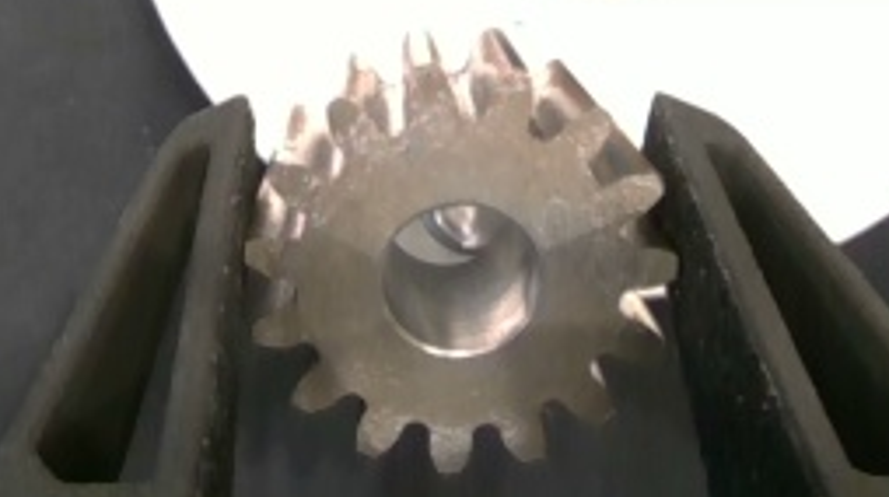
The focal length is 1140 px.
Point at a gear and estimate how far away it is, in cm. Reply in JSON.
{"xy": [460, 260], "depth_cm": 11.5}
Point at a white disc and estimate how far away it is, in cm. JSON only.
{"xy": [866, 29], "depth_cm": 15.4}
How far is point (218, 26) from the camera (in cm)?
15.5
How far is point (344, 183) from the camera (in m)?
0.104
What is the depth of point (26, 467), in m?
0.077
